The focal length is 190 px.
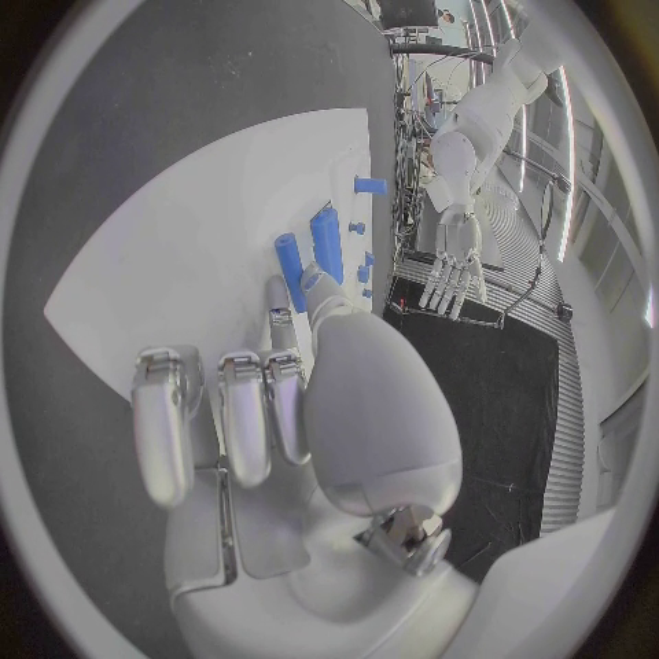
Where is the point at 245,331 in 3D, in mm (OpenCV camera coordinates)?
(-58, 1, 130)

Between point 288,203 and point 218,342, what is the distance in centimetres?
10.3

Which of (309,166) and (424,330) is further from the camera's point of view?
(424,330)

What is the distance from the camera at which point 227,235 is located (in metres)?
0.100

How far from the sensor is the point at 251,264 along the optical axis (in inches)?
4.80

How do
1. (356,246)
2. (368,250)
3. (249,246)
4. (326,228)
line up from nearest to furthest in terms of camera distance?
(249,246), (326,228), (356,246), (368,250)

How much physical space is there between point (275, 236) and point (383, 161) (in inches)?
16.17

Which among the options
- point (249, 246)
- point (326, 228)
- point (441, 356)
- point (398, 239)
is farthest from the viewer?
point (441, 356)

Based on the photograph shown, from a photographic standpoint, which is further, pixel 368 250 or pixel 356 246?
pixel 368 250

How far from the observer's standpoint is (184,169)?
66 mm

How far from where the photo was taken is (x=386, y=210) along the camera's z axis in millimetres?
492

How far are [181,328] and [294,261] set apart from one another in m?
0.083

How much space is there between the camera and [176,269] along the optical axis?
77mm

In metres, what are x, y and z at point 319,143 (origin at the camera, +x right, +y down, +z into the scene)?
(-0.004, -0.150, 0.152)

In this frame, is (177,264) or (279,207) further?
(279,207)

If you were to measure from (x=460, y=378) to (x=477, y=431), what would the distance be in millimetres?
275

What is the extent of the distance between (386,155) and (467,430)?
111.6 centimetres

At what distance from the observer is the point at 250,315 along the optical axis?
0.431 feet

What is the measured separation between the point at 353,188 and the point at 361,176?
0.148 feet

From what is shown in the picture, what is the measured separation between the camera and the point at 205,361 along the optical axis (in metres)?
0.103

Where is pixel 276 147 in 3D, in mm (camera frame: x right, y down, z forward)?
(-36, -110, 112)

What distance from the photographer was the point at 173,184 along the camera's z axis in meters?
0.064

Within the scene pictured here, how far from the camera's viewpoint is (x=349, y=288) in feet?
0.970
